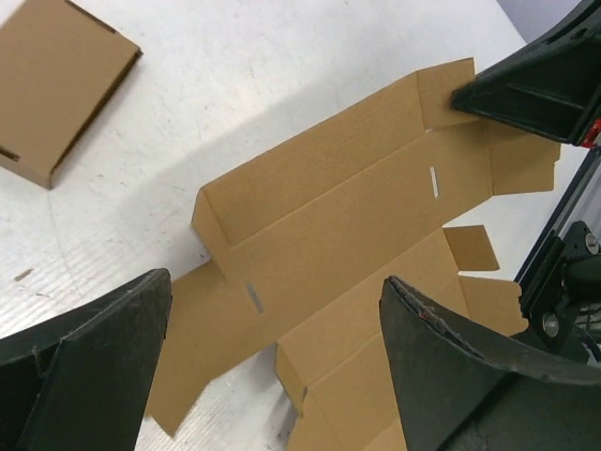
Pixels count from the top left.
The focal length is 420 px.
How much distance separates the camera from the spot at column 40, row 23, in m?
0.301

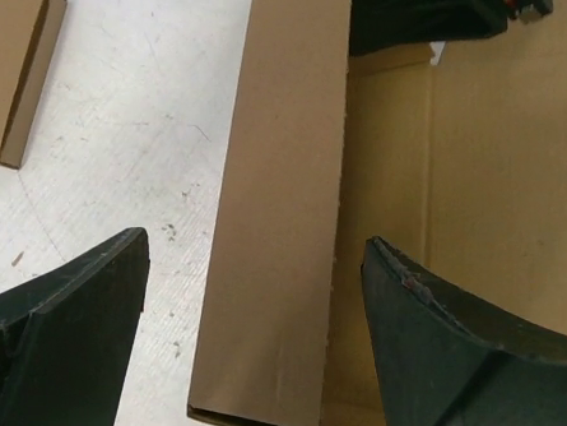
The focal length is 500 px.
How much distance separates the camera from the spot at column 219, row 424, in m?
0.158

